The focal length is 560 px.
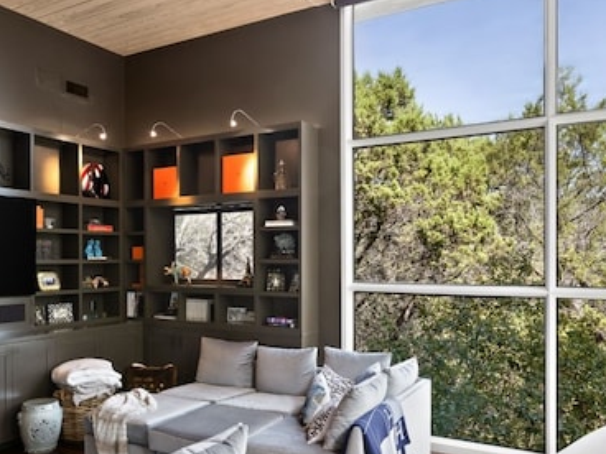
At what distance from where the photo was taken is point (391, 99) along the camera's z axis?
4.84 meters

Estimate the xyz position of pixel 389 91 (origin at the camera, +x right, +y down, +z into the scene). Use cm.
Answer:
(74, -114, 485)

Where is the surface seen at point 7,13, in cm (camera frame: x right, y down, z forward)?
(-256, -183, 508)

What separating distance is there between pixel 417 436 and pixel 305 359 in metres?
1.05

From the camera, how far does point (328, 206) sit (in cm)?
492

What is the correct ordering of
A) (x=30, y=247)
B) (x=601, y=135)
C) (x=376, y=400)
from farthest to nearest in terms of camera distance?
(x=30, y=247) → (x=601, y=135) → (x=376, y=400)

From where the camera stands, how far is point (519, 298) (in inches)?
165

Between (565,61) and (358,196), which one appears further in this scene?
(358,196)

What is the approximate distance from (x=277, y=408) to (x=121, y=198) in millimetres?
3073

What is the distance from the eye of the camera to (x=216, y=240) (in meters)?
5.47

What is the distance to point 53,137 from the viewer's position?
203 inches

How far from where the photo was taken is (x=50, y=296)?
5168 mm

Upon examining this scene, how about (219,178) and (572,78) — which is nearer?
(572,78)

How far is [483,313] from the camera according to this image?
14.2 ft

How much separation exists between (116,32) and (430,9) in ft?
9.73

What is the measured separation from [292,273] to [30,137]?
2569mm

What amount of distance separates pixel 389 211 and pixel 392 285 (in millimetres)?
639

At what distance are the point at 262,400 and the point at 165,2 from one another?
3412 millimetres

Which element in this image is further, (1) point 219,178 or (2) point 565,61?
(1) point 219,178

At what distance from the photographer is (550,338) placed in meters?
4.01

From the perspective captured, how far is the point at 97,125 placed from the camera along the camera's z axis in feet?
19.1

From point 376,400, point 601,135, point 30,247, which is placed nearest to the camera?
point 376,400

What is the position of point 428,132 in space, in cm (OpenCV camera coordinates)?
(102, -75, 458)
